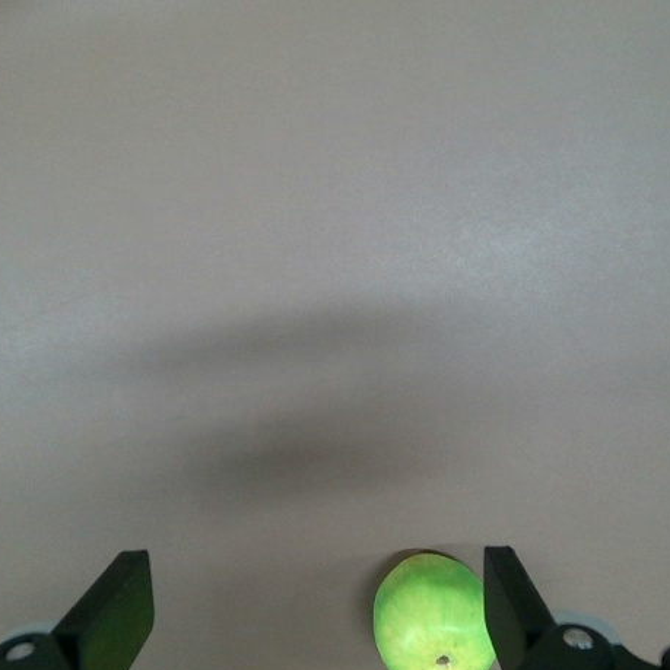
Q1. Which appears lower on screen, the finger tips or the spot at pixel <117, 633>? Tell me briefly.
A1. The spot at pixel <117, 633> is lower in the photo.

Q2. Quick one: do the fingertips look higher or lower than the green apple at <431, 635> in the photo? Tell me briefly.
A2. The fingertips are higher in the photo.

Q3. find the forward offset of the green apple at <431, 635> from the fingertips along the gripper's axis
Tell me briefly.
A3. Around 157 millimetres forward.

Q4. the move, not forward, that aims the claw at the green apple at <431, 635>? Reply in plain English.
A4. 58 millimetres right and 128 millimetres down to line up with the green apple at <431, 635>.

